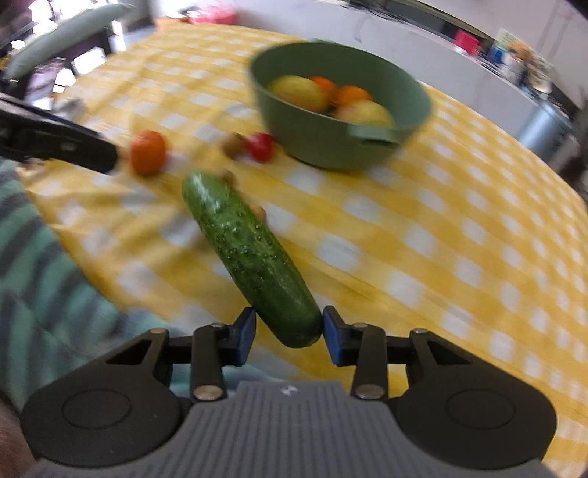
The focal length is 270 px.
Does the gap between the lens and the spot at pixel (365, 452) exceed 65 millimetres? no
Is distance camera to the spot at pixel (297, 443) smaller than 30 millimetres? no
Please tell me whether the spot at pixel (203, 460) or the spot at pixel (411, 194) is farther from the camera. the spot at pixel (411, 194)
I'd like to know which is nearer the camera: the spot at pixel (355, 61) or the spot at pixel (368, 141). the spot at pixel (368, 141)
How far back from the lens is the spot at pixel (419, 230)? about 240 millimetres
